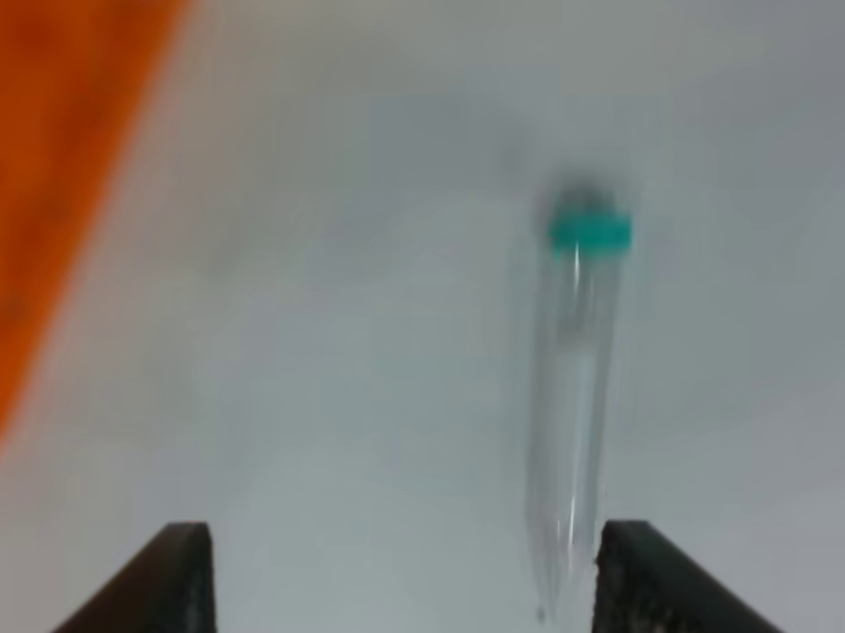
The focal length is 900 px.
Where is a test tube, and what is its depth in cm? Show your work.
Location: (571, 400)
Edges: (552, 618), (591, 183)
Span in the image = sqrt((591 - 552)**2 + (618 - 183)**2) = 437 px
Actual span ~ 12.3 cm
Depth = focal length * actual span / span in the image = 900 * 12.3 / 437 = 25.3 cm
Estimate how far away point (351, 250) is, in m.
0.254
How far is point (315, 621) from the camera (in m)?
0.261
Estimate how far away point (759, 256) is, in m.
0.248
